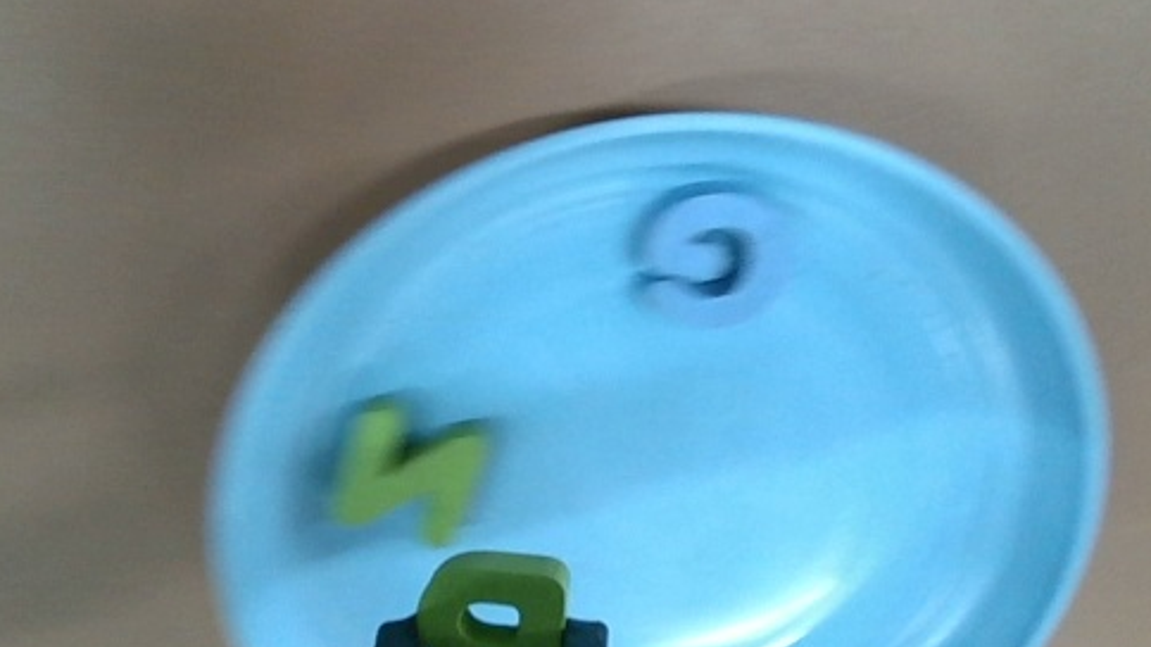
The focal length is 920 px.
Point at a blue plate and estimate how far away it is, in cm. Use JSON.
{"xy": [781, 381], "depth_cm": 21.3}
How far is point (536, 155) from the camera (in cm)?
17.1
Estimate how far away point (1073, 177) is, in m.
0.204
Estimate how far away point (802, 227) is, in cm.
19.3
